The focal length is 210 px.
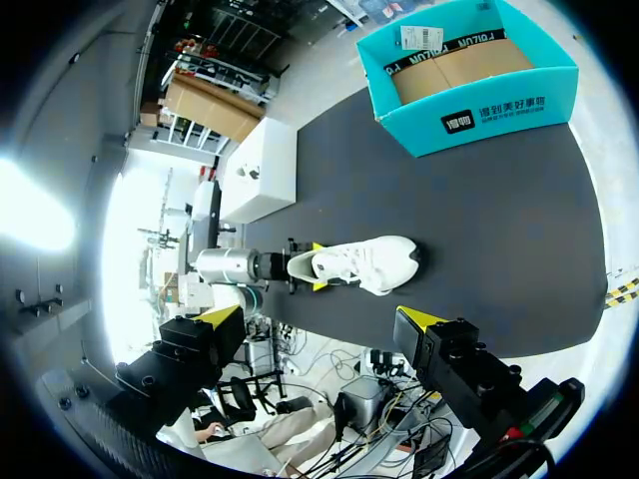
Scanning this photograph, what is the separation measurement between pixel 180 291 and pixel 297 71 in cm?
446.0

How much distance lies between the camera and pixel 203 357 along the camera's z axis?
2.55 inches

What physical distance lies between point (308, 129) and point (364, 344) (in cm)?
70.2

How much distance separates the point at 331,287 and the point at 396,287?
0.182 metres

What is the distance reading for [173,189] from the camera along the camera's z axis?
3808 millimetres

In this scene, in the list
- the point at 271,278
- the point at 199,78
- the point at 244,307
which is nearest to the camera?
the point at 271,278

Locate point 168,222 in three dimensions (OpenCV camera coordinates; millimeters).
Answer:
(-2906, -254, 3260)

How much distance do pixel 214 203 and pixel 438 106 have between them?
1787mm

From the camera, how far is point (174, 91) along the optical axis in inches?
82.44

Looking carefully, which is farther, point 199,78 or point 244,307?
point 199,78

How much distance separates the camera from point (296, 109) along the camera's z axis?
7.591 feet

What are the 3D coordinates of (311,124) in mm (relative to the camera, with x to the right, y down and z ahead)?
(-36, -399, 686)

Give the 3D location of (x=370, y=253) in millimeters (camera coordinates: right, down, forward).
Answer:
(91, 34, 379)

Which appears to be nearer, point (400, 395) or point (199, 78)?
point (400, 395)

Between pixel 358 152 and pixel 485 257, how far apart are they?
394mm

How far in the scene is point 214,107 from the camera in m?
2.592

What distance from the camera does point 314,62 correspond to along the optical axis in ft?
7.241

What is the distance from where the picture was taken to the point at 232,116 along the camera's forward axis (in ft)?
9.332

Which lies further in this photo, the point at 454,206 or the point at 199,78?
the point at 199,78

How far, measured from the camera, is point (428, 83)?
0.358 metres

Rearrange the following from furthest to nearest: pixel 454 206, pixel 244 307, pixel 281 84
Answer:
pixel 281 84 → pixel 244 307 → pixel 454 206

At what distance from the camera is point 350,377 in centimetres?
128.7

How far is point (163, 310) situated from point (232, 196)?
1282 mm
